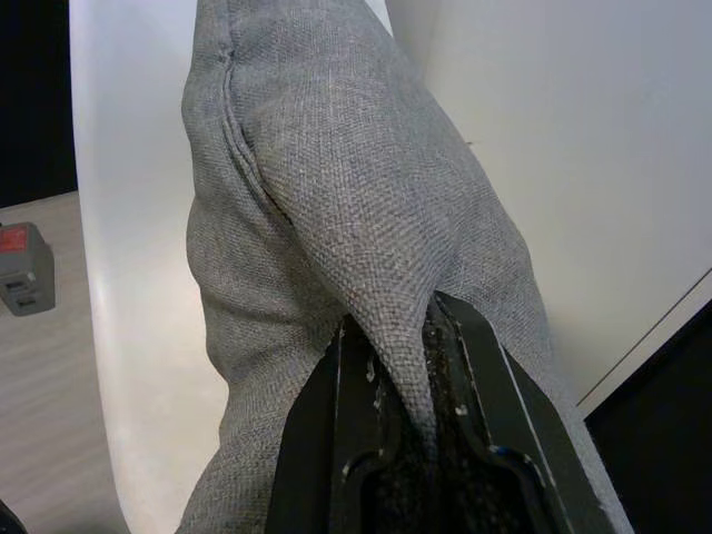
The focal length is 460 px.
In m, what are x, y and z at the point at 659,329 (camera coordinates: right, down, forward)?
(0.255, 0.055, 0.381)

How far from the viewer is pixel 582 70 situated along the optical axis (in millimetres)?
358

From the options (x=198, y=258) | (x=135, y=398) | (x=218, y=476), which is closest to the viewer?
(x=218, y=476)

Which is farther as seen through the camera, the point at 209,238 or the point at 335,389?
the point at 209,238

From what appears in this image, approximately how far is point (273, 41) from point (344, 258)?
9.5cm

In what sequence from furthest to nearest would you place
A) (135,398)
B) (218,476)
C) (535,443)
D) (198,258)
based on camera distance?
(135,398)
(198,258)
(218,476)
(535,443)

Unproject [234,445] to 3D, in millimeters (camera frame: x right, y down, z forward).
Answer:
(-29, 42, 103)

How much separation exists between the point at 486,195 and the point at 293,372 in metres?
0.076

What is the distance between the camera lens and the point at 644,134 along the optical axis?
0.337 metres

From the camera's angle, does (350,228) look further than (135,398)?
No

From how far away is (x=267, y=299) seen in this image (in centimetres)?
11.9

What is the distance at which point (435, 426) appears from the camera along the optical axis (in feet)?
0.215

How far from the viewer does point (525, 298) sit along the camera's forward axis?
12.8 centimetres

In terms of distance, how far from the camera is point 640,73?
32.6cm

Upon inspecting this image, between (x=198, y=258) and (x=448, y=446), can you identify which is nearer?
(x=448, y=446)

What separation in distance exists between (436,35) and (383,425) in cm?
48.6

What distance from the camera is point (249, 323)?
0.409ft

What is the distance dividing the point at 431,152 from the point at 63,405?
0.937 m

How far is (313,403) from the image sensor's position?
67 mm

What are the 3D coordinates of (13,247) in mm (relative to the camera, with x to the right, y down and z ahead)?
(-687, -35, 884)

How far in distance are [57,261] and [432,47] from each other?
37.19 inches

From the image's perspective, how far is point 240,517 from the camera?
0.283 ft

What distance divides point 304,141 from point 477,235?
2.10 inches
